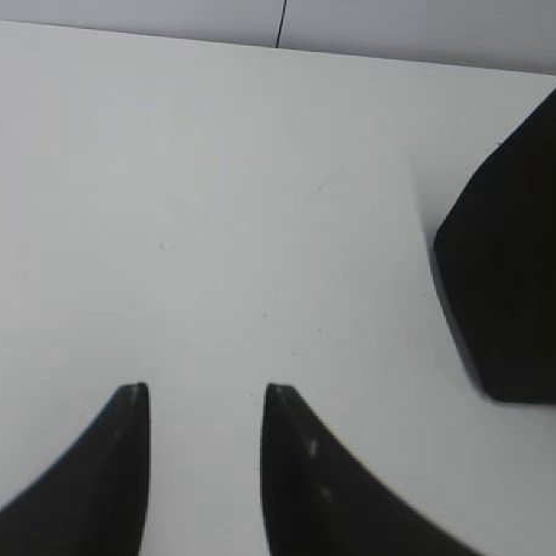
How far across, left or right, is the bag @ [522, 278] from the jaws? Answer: right by 19.0 centimeters
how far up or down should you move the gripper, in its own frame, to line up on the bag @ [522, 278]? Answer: down by 5.5 centimeters
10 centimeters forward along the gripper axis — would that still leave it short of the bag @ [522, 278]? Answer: yes
